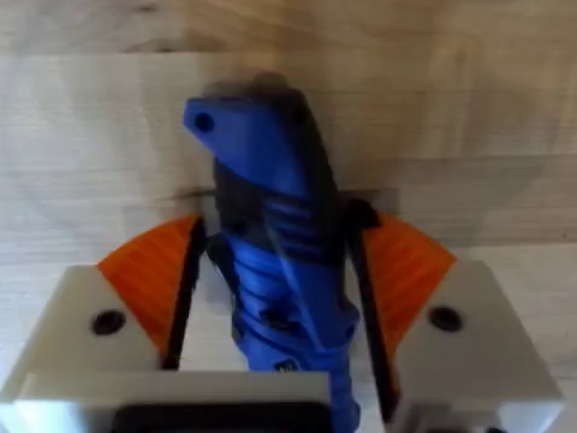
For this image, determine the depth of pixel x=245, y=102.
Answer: 174 millimeters or so.
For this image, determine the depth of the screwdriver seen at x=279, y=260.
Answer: 183 millimeters or so.
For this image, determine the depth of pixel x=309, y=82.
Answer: 181 millimeters or so.
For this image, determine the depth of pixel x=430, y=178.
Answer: 206 millimeters or so.
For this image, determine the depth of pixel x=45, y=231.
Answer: 195 millimeters or so.
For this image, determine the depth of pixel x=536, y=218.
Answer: 222 millimeters or so.
